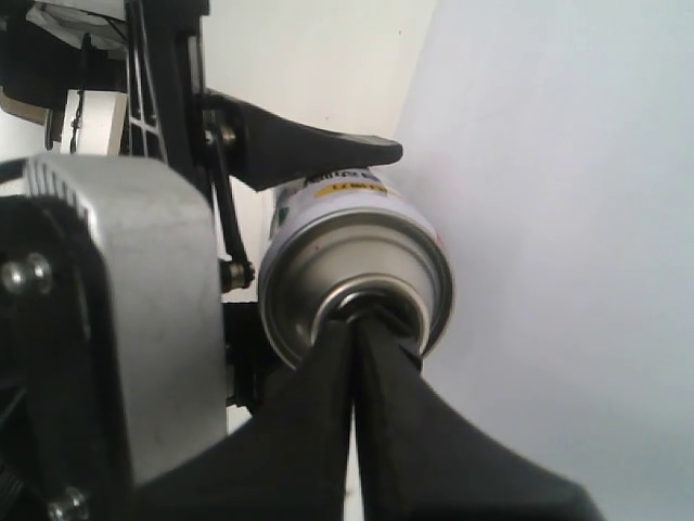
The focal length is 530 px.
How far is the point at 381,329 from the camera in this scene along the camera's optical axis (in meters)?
0.111

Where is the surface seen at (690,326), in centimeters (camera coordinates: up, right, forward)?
(-2.5, 9.9, 15.6)

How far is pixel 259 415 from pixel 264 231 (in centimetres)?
32.5

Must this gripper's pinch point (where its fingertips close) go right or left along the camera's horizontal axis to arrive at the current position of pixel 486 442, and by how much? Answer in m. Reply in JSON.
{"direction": "right", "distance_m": 0.017}

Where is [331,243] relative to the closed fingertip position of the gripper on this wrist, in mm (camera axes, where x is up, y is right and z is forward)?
(32, -6, 24)

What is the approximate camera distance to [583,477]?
0.178 meters

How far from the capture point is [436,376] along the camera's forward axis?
0.238 metres

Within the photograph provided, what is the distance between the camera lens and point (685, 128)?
161 millimetres

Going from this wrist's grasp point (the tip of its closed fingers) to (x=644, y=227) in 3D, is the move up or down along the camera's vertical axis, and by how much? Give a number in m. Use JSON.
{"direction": "up", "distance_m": 0.037}

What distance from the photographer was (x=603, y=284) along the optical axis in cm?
17.8

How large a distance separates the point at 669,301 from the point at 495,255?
0.067m

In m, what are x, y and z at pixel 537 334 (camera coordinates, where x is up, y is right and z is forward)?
(-0.035, 0.070, 0.197)

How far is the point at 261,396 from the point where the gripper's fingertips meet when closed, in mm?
73

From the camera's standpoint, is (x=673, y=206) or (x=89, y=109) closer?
(x=673, y=206)

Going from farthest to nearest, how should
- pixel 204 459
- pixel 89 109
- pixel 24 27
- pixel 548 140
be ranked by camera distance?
1. pixel 24 27
2. pixel 89 109
3. pixel 548 140
4. pixel 204 459

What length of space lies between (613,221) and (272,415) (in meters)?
0.144

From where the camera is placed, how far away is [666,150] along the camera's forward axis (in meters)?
0.166

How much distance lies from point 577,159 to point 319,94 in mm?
196

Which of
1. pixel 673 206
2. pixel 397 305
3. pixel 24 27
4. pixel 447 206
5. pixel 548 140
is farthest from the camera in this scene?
pixel 24 27

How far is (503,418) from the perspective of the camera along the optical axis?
0.206m

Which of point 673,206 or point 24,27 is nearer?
point 673,206

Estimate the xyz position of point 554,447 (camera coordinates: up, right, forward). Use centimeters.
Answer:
(-7.3, 7.3, 18.8)

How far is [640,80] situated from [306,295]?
128 millimetres

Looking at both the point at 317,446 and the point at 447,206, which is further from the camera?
the point at 447,206

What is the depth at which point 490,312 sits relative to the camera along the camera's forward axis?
21.6 cm

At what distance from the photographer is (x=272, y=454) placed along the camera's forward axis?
0.065 metres

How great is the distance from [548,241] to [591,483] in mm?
82
